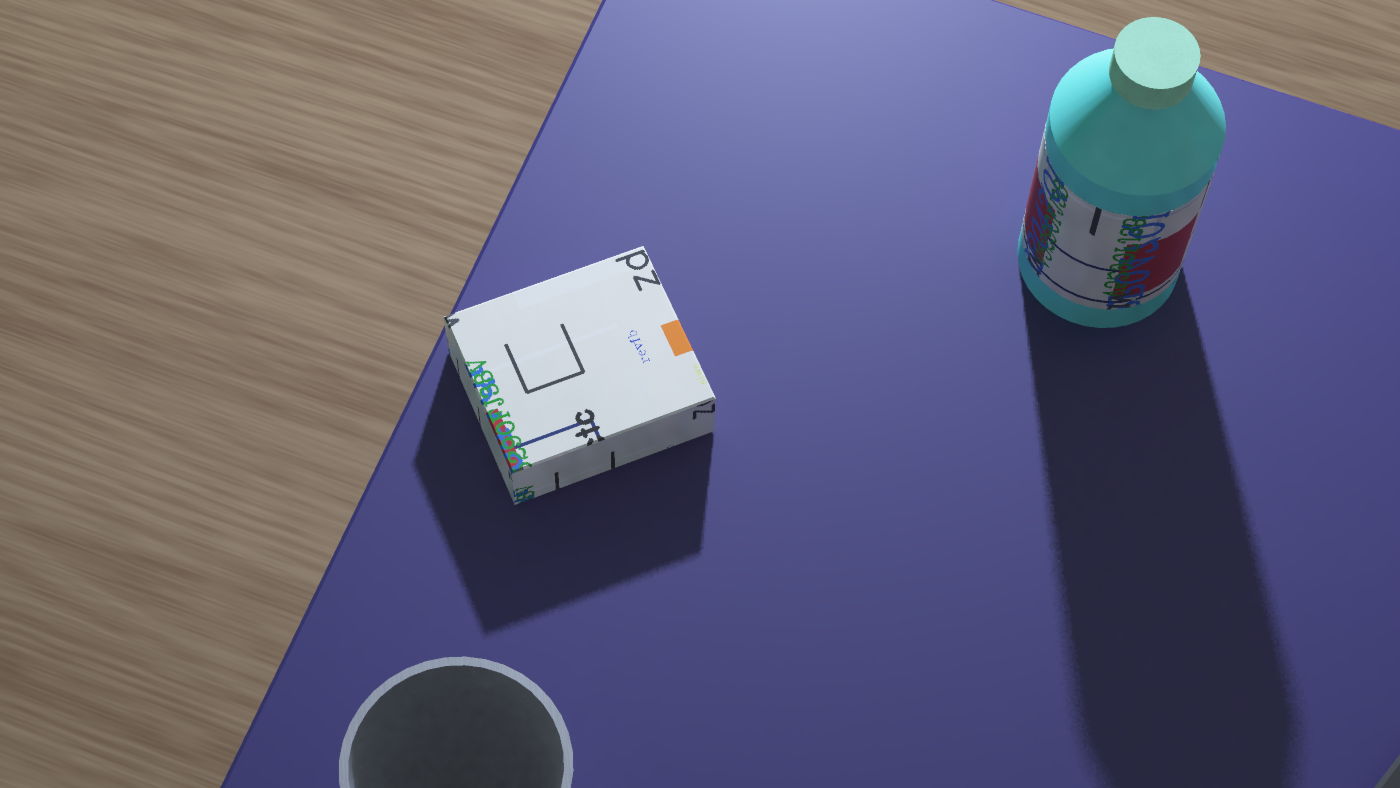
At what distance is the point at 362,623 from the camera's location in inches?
40.23

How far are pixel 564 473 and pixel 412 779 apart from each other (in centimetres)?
13.8

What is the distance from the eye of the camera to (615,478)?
105.0 centimetres

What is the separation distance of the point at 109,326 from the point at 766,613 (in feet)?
2.811

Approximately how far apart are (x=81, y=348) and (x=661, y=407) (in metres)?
0.826

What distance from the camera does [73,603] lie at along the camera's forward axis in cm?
168.7

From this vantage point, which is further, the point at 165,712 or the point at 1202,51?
the point at 1202,51

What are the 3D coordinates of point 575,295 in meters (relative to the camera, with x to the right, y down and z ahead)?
(-0.047, -0.037, 1.054)

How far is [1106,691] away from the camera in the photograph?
3.329 feet

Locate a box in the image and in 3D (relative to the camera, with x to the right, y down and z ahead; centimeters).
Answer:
(580,374), at (-4.4, -0.7, 103.8)

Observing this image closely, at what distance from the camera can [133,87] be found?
185.7cm

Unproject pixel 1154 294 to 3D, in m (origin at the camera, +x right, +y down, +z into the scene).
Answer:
(0.174, -0.038, 1.070)

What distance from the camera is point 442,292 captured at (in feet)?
5.872

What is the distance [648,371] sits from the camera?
3.410ft

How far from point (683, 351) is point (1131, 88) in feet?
0.638

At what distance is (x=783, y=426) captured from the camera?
41.80 inches

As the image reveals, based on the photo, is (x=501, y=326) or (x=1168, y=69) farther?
(x=501, y=326)

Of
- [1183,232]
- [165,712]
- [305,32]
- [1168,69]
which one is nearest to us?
[1168,69]
